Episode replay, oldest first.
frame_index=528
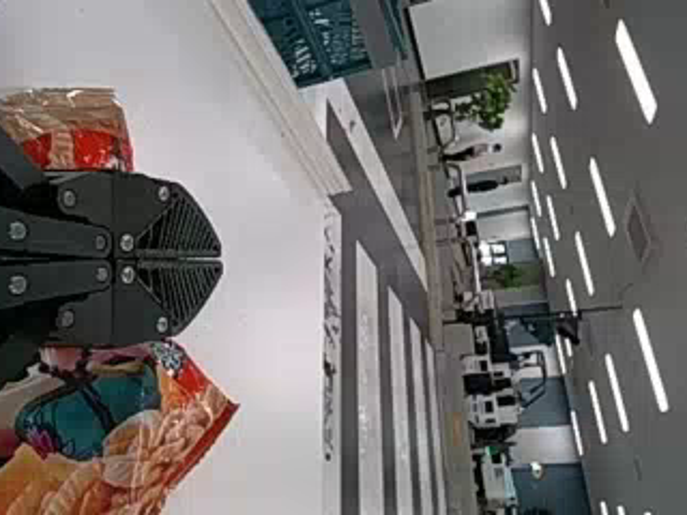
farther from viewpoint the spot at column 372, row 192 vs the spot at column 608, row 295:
the spot at column 608, row 295
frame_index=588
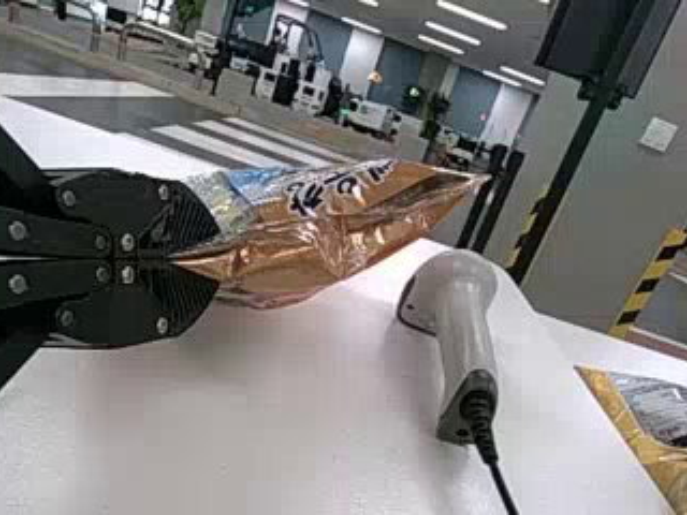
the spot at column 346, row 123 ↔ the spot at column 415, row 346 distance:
9.13 m
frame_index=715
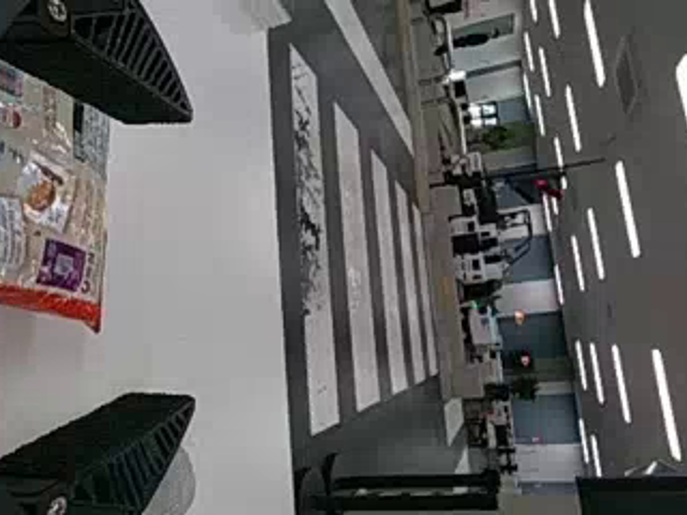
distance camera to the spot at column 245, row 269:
0.57 m
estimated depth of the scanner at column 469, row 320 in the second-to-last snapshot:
0.31 m
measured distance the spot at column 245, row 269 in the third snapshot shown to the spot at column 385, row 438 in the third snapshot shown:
3.33 m
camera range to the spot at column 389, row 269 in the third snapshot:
4.43 m
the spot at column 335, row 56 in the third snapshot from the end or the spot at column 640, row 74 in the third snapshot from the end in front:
the spot at column 335, row 56 in the third snapshot from the end
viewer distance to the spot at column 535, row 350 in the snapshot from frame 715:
12.50 m
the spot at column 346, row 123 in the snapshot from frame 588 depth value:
9.10 m
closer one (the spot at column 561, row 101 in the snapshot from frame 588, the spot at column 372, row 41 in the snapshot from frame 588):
the spot at column 561, row 101 in the snapshot from frame 588
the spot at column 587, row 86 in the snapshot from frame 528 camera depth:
6.48 m
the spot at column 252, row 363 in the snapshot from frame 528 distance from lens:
0.43 m
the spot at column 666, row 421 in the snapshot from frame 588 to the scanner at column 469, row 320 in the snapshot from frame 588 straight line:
0.21 m
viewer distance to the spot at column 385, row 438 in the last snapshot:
3.57 m
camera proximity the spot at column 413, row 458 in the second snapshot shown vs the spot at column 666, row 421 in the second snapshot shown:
the spot at column 413, row 458 in the second snapshot shown
